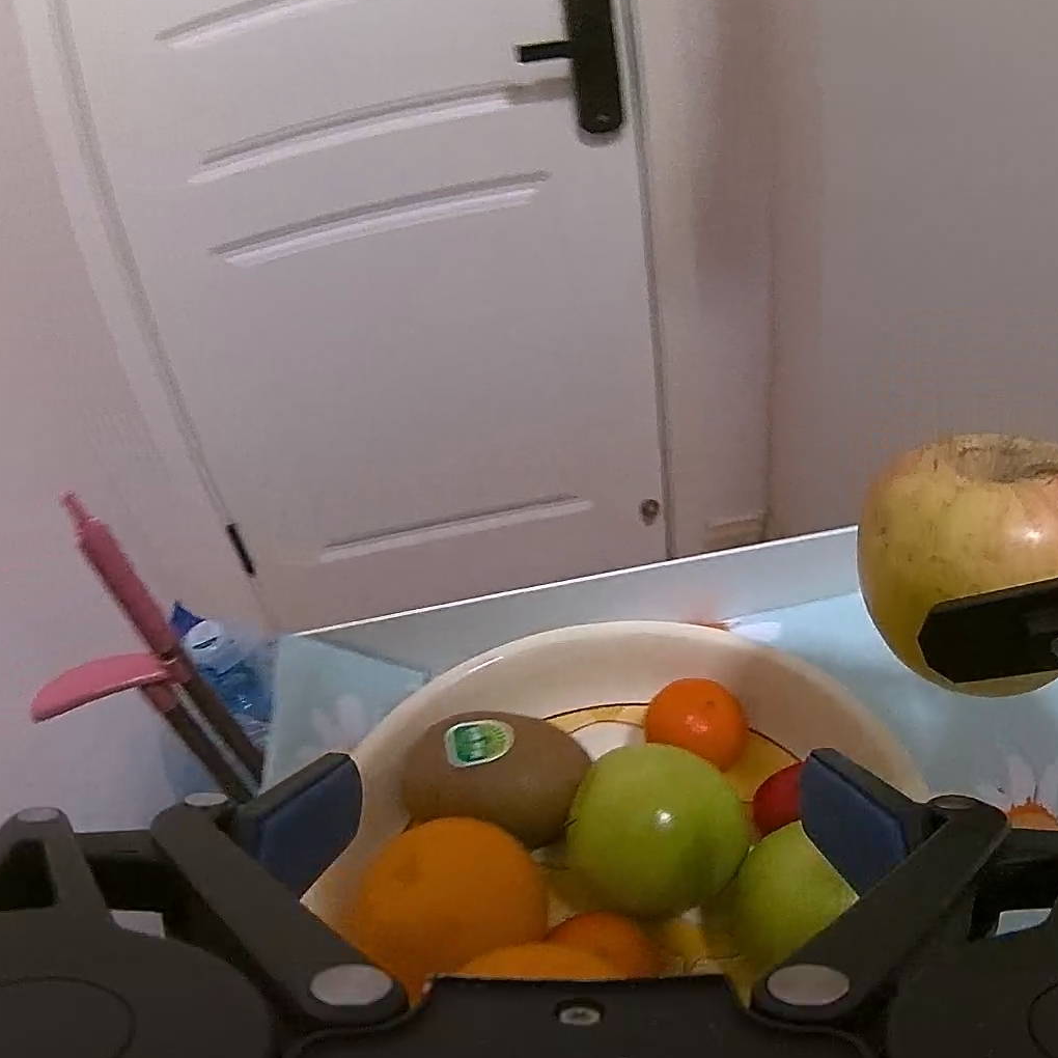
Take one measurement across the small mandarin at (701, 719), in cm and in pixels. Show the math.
Physical size: about 3.7 cm
Opposite edges: (651, 699), (747, 738)
Size in the image = sqrt((747 - 651)^2 + (738 - 699)^2) = 104 px
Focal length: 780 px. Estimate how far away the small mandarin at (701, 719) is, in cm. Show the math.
Distance = focal length * physical size / size in the image = 780 * 3.7 / 104 = 27.8 cm
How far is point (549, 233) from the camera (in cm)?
103.9
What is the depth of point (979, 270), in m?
0.614
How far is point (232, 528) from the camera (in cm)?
126.2
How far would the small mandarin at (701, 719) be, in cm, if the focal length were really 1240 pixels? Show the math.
Distance = focal length * physical size / size in the image = 1240 * 3.7 / 104 = 44.1 cm
